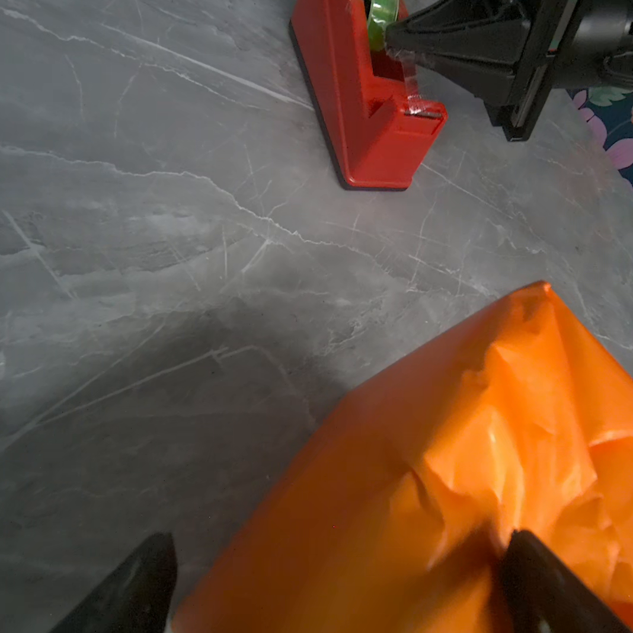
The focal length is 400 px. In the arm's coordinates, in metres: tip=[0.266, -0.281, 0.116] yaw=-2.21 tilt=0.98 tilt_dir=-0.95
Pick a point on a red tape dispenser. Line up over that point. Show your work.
Red tape dispenser: at (379, 123)
Spot straight below the gripper: (347, 550)
Gap right in the picture ≈ 0.045 m
Gap up in the picture ≈ 0.215 m
Picture right, in the arm's axes = (cos(yaw), sin(yaw)) = (cos(-2.21), sin(-2.21)) = (-0.597, -0.803)
Picture up, in the arm's axes = (-sin(yaw), cos(yaw)) = (0.803, -0.597)
Move = gap right × picture right + gap up × picture up = 0.045 × (-0.597, -0.803) + 0.215 × (0.803, -0.597) = (0.146, -0.164) m
Goal = tip + move = (0.266, -0.281) + (0.146, -0.164) = (0.412, -0.445) m
Length of the move = √(0.146² + (-0.164)²) = 0.220 m
Already lined up (within 0.02 m)? 0.220 ≥ 0.02, so no
